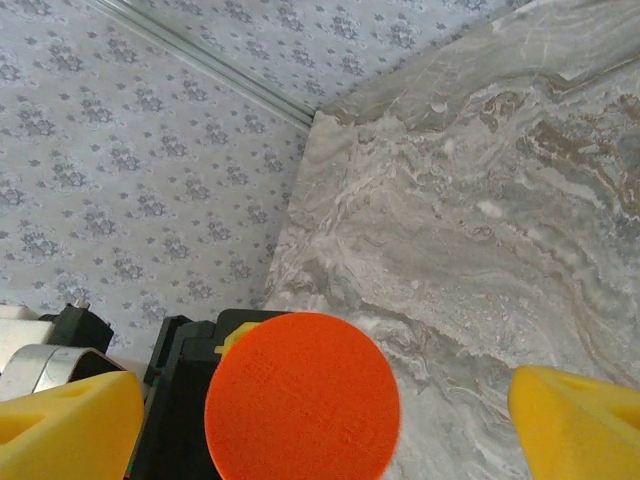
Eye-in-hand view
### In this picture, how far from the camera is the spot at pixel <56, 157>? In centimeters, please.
61cm

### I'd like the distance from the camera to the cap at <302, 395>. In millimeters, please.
91mm

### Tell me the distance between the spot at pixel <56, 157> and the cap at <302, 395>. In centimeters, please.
68cm

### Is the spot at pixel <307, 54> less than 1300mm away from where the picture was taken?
Yes

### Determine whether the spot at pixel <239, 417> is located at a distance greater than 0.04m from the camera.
Yes

